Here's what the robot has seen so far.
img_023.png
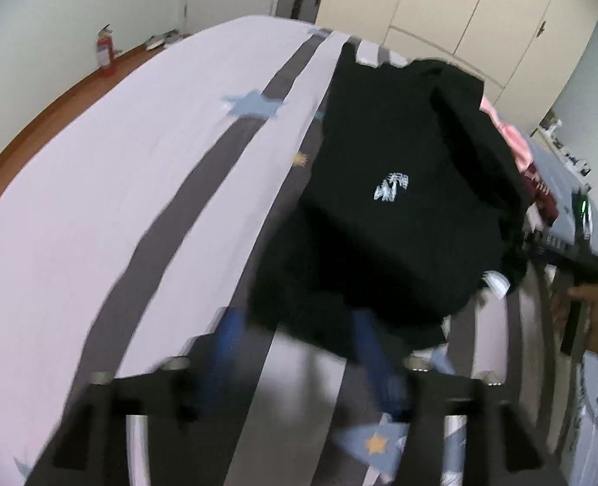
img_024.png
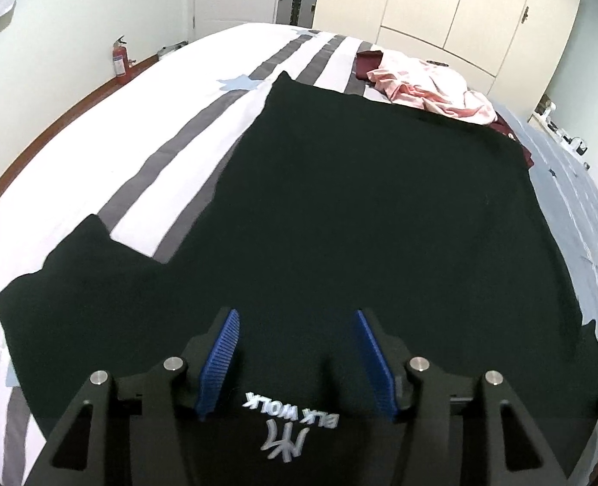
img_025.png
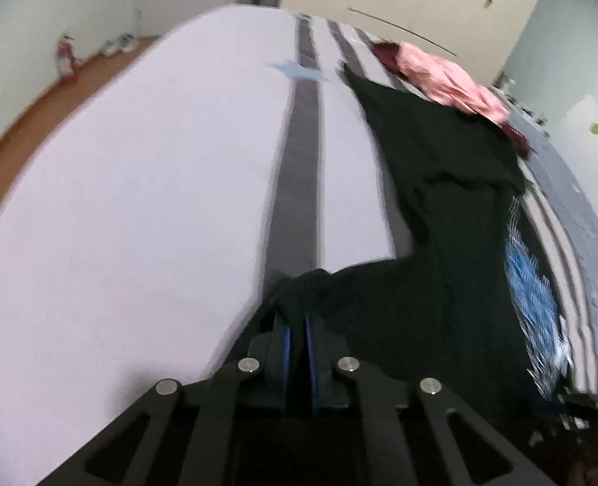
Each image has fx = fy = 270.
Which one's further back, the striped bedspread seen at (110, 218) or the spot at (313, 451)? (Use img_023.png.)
The striped bedspread seen at (110, 218) is more distant.
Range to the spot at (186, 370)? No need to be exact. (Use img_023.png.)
Looks like 7 centimetres.
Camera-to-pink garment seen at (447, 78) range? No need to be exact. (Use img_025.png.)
The depth is 53 centimetres.
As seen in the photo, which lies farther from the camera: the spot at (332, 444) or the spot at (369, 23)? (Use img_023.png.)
The spot at (369, 23) is further.
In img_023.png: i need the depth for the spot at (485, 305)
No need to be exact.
Depth: 23 centimetres.
